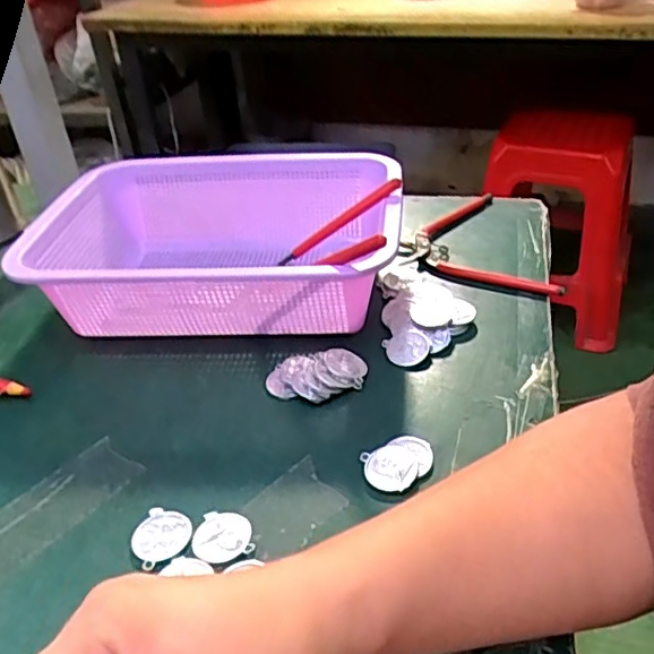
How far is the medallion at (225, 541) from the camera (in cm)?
34.1
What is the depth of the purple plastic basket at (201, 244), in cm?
51.3
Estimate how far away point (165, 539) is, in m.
0.342
